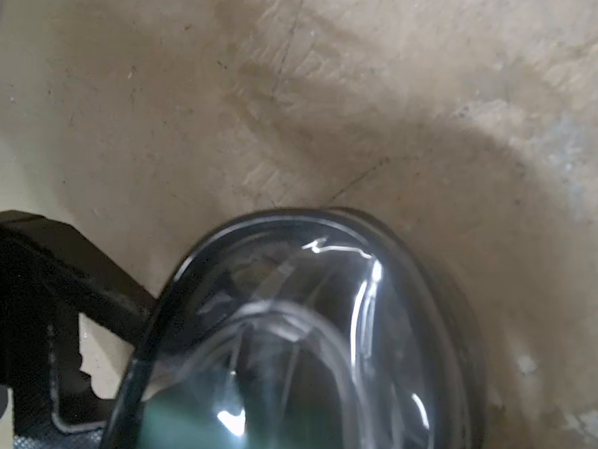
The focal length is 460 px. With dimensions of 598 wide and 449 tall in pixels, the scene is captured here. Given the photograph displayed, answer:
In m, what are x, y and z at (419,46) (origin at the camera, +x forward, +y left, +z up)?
(0.107, -0.028, 0.037)

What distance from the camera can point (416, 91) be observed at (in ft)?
0.350

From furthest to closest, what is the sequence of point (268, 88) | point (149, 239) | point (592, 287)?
1. point (149, 239)
2. point (268, 88)
3. point (592, 287)

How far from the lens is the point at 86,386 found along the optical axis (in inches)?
5.89

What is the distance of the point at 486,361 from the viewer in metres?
0.090

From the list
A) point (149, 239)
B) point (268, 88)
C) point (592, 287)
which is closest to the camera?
point (592, 287)

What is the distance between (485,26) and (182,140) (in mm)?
99

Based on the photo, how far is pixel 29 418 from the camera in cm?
14.1

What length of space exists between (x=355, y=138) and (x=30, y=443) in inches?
4.99

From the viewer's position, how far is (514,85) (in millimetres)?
93

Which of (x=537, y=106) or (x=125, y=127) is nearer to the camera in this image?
(x=537, y=106)

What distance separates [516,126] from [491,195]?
14 millimetres

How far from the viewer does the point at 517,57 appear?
3.66 inches

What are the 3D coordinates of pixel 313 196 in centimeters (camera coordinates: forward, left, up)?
(12.3, -0.5, 0.6)

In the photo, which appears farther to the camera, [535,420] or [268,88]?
[268,88]

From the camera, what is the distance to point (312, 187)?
0.124m

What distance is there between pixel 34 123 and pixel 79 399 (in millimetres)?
128

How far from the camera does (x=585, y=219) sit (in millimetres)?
81

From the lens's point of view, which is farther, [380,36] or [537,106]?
[380,36]

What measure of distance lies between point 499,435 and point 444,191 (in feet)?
0.165

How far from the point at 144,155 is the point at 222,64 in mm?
44

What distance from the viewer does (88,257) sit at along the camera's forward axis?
5.44 inches

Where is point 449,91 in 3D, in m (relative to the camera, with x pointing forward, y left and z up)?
(0.101, -0.034, 0.027)
